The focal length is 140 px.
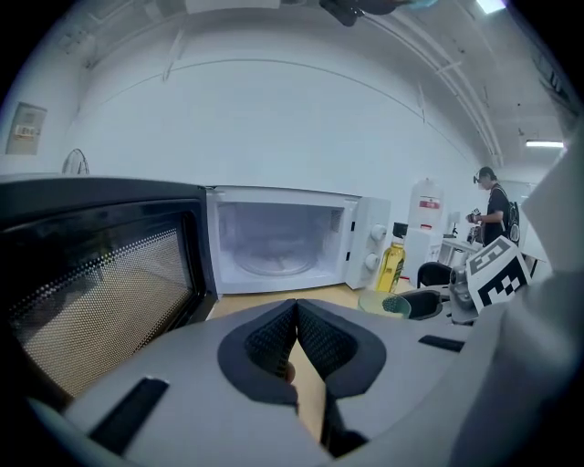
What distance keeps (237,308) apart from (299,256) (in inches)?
9.57

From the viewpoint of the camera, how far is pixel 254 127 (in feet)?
2.494

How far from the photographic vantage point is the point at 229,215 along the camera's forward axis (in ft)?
1.470

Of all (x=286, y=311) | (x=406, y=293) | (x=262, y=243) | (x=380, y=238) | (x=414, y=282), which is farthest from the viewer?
(x=414, y=282)

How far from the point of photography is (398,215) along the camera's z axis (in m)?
1.126

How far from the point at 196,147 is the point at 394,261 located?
1162 millimetres

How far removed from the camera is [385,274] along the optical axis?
284 millimetres

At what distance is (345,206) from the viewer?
0.301 meters

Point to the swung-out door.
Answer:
(92, 273)

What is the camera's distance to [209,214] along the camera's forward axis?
23.4 centimetres

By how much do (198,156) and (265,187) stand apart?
2.802 feet

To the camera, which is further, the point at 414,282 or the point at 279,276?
the point at 414,282

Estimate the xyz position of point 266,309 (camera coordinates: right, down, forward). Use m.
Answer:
(-0.018, 0.054, 0.088)

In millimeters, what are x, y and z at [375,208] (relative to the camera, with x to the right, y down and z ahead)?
(189, -56, 287)

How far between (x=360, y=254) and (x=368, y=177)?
3.096 feet

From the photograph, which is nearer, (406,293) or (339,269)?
(406,293)

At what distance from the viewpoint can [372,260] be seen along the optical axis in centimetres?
30.5

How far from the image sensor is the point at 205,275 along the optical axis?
22.0 cm
